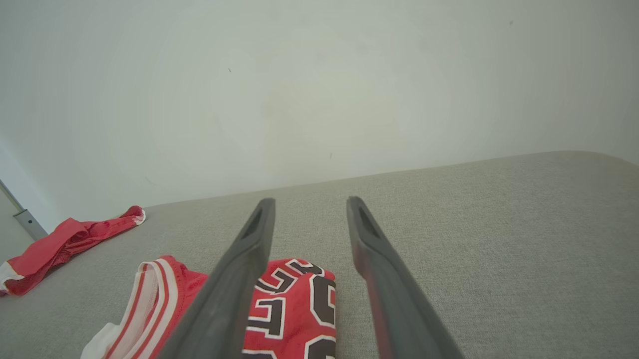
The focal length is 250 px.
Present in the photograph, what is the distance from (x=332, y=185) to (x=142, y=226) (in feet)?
1.241

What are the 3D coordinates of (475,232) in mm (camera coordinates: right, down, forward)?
(161, 39, 247)

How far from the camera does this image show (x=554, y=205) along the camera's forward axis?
25.9cm

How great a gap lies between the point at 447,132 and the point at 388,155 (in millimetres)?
133

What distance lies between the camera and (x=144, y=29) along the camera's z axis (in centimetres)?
54.6

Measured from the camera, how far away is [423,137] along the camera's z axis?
0.543 metres

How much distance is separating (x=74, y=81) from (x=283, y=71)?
613mm

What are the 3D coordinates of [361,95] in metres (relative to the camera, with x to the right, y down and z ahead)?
(0.090, -0.218, 0.529)

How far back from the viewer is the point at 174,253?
338mm

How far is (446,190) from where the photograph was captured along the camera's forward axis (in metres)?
0.332

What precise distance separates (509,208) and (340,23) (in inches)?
17.68

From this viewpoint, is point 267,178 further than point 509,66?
Yes

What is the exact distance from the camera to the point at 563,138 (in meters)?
0.492

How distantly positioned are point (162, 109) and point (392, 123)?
1.923ft

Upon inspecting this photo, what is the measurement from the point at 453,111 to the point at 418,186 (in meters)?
0.261

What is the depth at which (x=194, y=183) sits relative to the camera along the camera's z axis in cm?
71.2

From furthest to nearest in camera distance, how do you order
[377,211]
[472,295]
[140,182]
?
[140,182] > [377,211] > [472,295]

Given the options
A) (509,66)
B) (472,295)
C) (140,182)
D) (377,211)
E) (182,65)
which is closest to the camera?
(472,295)

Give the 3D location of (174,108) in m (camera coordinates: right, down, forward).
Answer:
(-0.378, -0.225, 0.618)

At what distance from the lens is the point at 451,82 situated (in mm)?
487

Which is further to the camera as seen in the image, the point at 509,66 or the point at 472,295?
the point at 509,66

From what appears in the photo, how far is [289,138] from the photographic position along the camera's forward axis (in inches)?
23.63

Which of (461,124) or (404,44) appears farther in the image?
(461,124)
